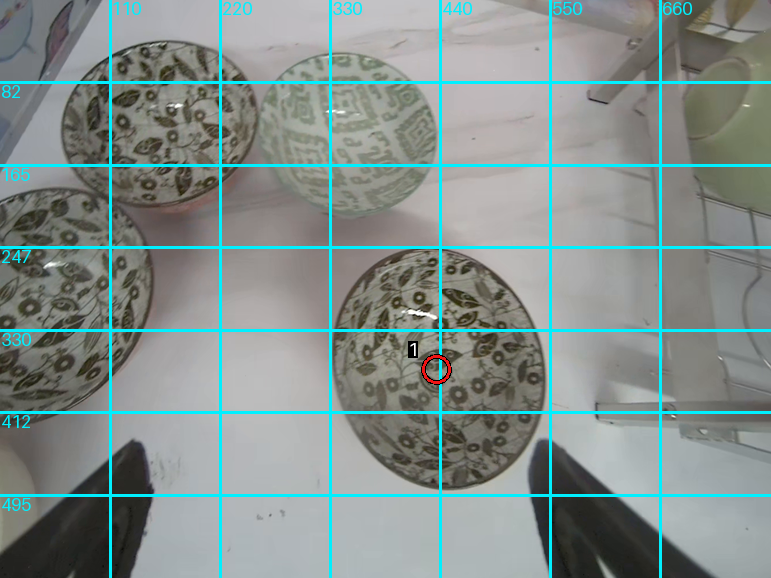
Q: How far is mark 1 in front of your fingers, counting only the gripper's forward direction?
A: 0.13 metres
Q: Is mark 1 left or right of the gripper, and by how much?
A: 0.06 metres right
